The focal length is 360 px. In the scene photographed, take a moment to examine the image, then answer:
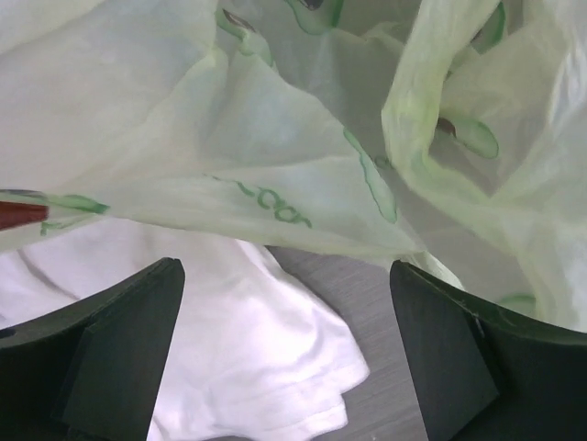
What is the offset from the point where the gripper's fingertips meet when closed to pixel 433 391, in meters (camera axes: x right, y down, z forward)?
(0.045, 0.032, -0.043)

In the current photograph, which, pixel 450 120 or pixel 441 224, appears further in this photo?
pixel 441 224

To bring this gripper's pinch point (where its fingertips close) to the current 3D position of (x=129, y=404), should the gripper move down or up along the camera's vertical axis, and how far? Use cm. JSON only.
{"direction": "down", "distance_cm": 3.3}

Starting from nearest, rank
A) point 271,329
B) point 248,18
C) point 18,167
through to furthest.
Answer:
1. point 18,167
2. point 248,18
3. point 271,329

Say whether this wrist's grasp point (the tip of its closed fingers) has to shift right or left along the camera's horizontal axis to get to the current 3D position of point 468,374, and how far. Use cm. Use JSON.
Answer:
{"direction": "right", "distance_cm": 4.5}

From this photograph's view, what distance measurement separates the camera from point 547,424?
0.064 metres

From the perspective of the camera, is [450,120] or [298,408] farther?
[298,408]

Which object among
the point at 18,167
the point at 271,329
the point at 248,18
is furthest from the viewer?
the point at 271,329

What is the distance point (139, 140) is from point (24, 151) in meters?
0.063

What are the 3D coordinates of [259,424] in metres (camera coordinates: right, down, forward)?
(-0.028, 0.159, 0.282)

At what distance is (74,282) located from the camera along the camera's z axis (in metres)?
0.221

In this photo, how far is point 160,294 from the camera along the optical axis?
0.403 ft

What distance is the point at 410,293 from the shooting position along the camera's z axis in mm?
127

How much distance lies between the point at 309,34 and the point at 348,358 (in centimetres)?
23.8

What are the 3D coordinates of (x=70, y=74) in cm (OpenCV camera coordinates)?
(-13.3, -8.8, 21.2)

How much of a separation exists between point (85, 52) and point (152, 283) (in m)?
0.173

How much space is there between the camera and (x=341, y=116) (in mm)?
256

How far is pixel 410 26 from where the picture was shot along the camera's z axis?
238mm

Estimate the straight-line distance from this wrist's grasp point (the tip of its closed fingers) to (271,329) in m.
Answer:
0.129

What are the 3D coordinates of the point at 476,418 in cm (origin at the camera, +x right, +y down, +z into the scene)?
(4.2, 4.5, 8.2)

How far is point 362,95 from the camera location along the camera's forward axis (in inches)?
9.93

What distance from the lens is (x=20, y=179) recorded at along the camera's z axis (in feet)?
0.678

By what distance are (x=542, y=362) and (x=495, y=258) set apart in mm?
250

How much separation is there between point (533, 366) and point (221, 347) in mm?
222

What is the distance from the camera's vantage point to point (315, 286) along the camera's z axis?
11.15 inches

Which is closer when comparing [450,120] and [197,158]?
[197,158]

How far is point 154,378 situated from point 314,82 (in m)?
0.206
